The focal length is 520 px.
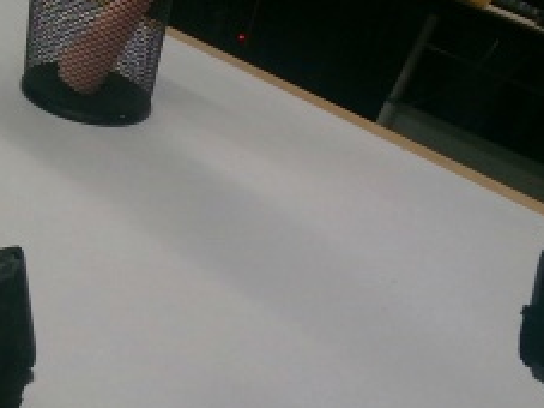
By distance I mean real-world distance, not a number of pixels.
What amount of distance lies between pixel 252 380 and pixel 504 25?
3.429ft

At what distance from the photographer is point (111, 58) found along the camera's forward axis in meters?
0.293

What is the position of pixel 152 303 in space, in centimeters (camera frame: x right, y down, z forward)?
(-4.7, 3.9, 20.0)

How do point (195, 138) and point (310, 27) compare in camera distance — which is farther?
point (310, 27)

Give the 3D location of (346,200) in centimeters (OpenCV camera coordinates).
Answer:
(4.6, -0.2, 33.4)

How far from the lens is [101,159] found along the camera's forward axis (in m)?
0.278

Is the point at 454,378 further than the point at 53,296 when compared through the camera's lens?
Yes

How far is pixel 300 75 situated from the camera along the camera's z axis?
1870 mm

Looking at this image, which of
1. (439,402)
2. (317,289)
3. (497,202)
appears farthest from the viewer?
(497,202)

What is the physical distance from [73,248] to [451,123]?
1654 mm

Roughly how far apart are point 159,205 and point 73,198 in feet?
0.138

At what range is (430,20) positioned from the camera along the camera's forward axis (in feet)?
5.196

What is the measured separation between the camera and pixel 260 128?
38.8 centimetres

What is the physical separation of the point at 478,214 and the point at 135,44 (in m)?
0.260

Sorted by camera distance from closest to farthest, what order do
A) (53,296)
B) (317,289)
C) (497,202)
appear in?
(53,296) → (317,289) → (497,202)

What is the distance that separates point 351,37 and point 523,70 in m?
0.523

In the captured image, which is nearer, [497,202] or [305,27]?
[497,202]

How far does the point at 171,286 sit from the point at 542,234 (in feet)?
0.982

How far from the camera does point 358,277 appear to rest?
26.4 centimetres

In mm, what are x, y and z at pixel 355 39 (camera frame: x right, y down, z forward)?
(267, -528, 1735)

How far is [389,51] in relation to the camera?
168.3 centimetres

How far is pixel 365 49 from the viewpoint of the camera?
1721mm

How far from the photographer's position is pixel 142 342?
0.182m
